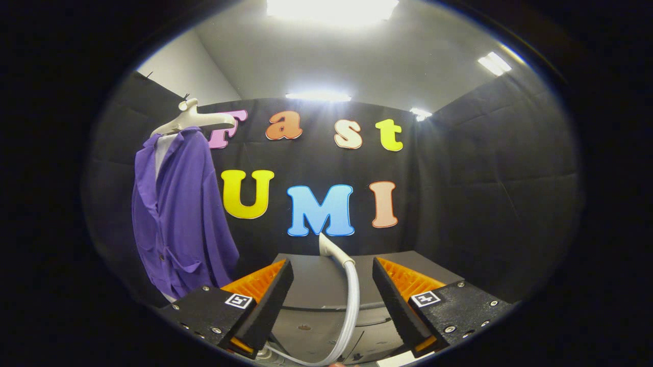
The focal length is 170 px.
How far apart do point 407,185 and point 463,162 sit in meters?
0.371

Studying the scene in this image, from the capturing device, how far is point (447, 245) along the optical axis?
642 mm

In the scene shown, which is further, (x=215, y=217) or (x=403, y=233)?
(x=403, y=233)

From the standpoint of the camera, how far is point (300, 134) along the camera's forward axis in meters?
0.887

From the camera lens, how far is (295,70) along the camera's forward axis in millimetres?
1746

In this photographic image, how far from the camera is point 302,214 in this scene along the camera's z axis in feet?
2.655

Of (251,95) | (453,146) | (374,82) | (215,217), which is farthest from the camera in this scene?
(251,95)

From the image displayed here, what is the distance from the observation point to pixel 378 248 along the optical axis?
0.837m

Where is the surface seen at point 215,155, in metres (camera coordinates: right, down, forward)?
(-0.681, -0.231, 0.789)

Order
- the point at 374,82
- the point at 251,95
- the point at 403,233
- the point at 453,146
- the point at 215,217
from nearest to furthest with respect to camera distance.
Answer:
the point at 215,217 < the point at 453,146 < the point at 403,233 < the point at 374,82 < the point at 251,95

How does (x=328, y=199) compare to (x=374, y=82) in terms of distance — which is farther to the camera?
(x=374, y=82)

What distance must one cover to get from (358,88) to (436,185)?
7.390 feet

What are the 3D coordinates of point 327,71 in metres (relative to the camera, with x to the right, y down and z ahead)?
(-0.065, -1.914, 1.768)

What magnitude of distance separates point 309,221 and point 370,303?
0.591 m

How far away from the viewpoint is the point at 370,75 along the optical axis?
1785mm

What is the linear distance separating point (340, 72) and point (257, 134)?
6.160 feet

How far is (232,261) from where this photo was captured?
0.344 meters

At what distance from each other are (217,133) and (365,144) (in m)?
0.912

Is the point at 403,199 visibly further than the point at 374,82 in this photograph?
No

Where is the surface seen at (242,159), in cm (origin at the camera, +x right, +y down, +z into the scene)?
(-49.2, -19.5, 81.5)

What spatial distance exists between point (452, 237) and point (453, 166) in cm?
40.5

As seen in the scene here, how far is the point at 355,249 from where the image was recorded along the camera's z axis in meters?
0.818

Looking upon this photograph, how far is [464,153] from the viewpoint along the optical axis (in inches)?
23.86
